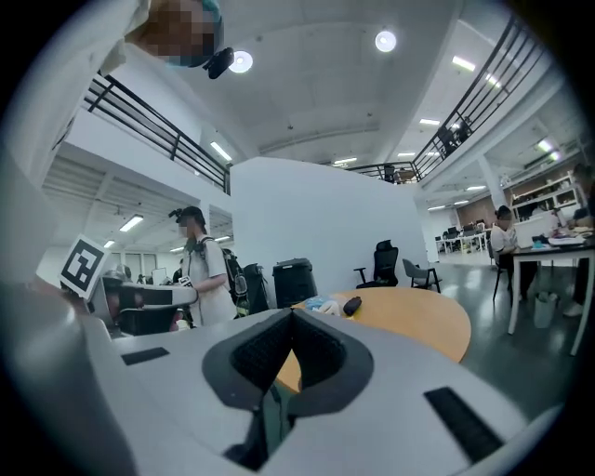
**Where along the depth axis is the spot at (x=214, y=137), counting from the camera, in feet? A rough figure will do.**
12 ft

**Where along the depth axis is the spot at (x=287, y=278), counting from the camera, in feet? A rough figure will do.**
6 ft

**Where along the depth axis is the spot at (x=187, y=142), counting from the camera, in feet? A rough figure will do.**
6 ft

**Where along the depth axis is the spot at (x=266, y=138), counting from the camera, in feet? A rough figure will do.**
14 ft

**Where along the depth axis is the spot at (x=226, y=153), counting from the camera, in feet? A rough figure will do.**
13 ft

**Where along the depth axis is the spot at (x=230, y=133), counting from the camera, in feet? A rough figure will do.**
10 ft

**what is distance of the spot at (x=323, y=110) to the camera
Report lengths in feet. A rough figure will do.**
12 ft

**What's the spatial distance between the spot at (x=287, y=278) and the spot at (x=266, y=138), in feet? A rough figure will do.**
16 ft

